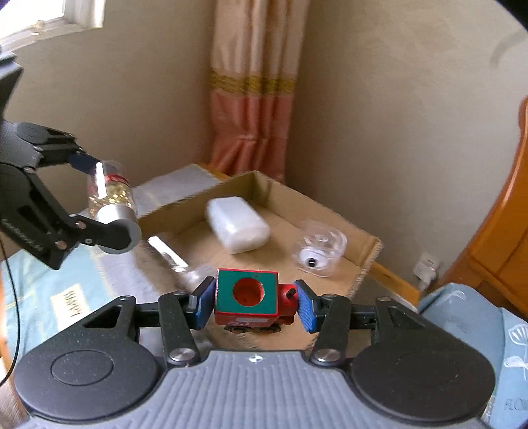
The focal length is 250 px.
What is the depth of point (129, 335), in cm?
6.4
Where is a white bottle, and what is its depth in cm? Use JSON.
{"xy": [235, 224], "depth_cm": 33.6}
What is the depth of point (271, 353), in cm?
5.9
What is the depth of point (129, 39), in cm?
41.5
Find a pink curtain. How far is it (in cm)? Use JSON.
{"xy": [253, 109], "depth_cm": 62.5}
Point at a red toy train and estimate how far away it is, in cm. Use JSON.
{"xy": [247, 297], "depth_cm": 12.7}
